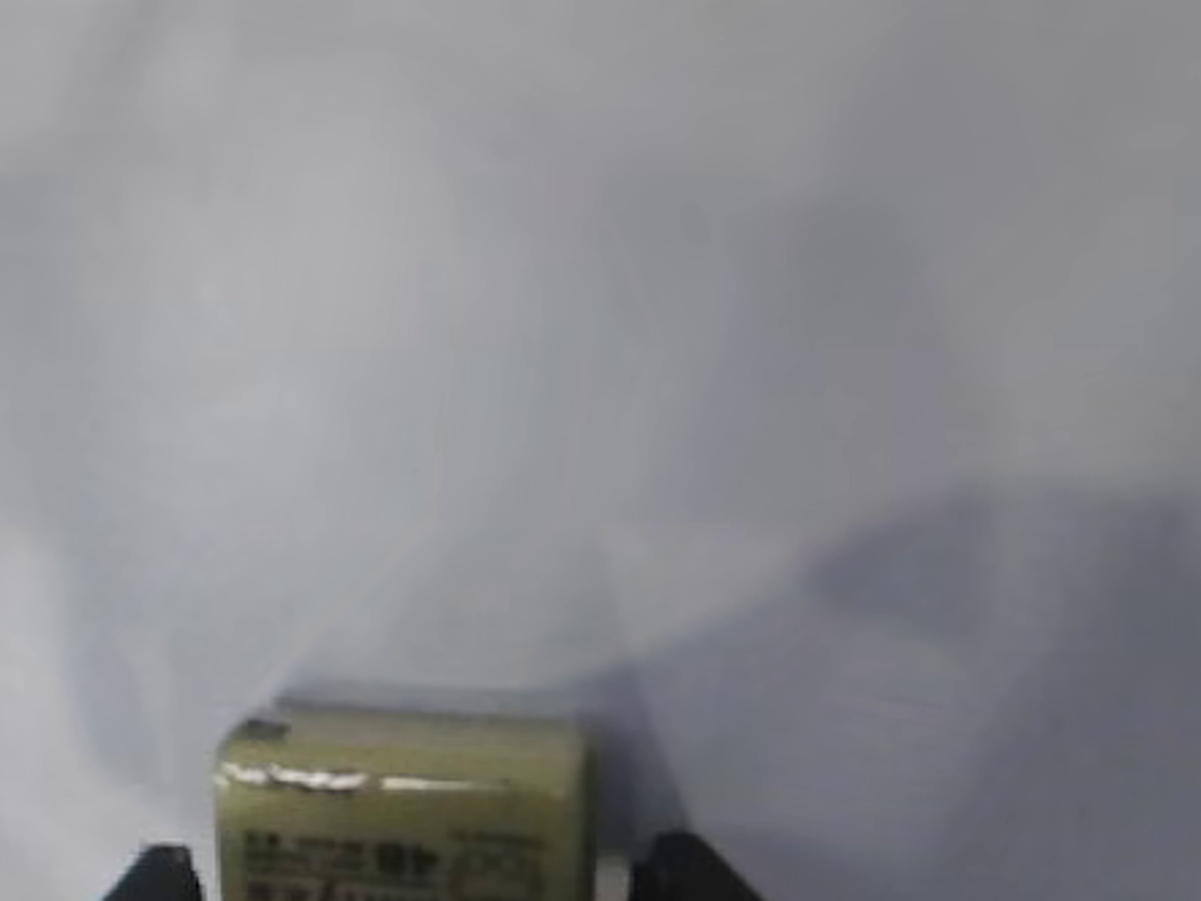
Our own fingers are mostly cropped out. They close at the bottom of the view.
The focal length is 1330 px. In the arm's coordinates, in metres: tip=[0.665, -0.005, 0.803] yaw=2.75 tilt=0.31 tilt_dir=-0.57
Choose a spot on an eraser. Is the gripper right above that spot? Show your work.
Eraser: pixel (404, 853)
Going straight down, the gripper lands at: (414, 880)
Error right in the image ≈ 0.002 m
Error up in the image ≈ 0.011 m
Image right, in the arm's axes = (cos(yaw), sin(yaw)) = (cos(2.75), sin(2.75)) = (-0.924, 0.382)
Image up, in the arm's axes = (-sin(yaw), cos(yaw)) = (-0.382, -0.924)
Move = error right * image right + error up * image up = 0.002 * (-0.924, 0.382) + 0.011 * (-0.382, -0.924) = (-0.006, -0.009) m
Target = tip + move = (0.665, -0.005) + (-0.006, -0.009) = (0.659, -0.014) m
Length of the move = sqrt((-0.006)^2 + (-0.009)^2) = 0.011 m
Lined up (within 0.02 m)? 0.011 < 0.02, so yes
